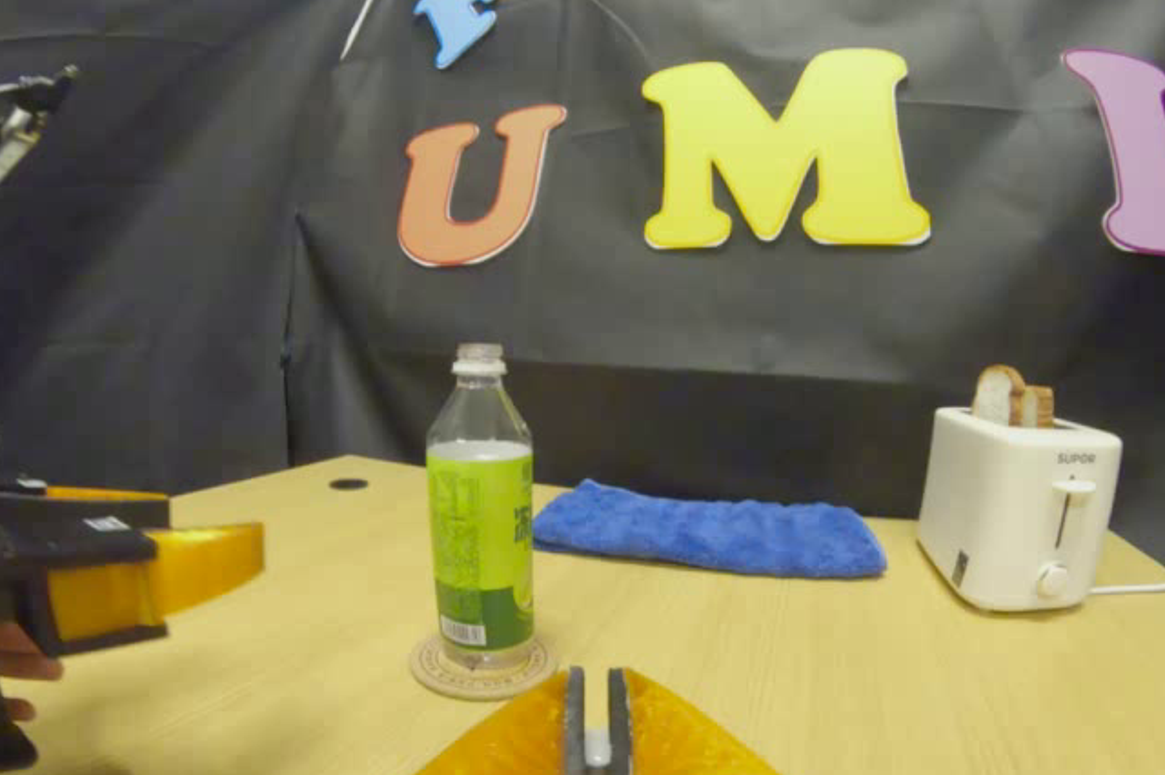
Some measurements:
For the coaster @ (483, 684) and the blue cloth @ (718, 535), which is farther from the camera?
The blue cloth.
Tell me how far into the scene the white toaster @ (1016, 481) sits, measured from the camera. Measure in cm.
I'd say 35.4 cm.
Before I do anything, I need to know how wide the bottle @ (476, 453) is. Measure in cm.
The bottle @ (476, 453): about 5.4 cm.
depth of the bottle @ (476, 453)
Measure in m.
It's 0.293 m away.
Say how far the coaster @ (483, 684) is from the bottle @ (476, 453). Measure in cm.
15.9 cm or so.
